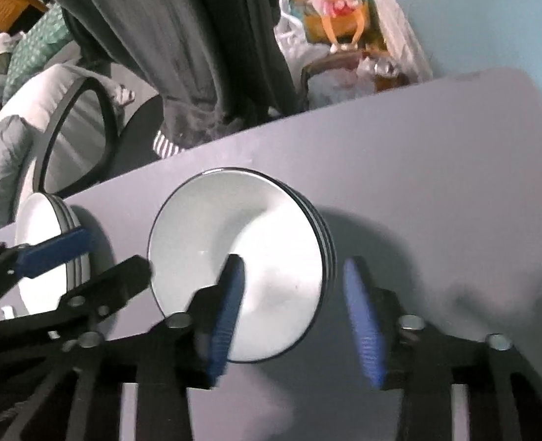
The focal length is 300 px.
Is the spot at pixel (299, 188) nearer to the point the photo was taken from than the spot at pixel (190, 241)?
no
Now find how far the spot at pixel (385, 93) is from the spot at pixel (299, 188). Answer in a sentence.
A string stretched from the spot at pixel (299, 188) to the spot at pixel (385, 93) would measure 107 millimetres.
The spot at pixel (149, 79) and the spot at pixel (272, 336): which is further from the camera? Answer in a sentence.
Measured from the camera, the farther of the spot at pixel (149, 79) and the spot at pixel (272, 336) is the spot at pixel (149, 79).
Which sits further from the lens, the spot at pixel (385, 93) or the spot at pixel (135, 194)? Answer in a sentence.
From the camera's viewpoint, the farther of the spot at pixel (135, 194) and the spot at pixel (385, 93) is the spot at pixel (135, 194).
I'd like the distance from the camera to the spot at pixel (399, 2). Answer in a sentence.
The range from the camera to the spot at pixel (399, 2) is 447 millimetres.
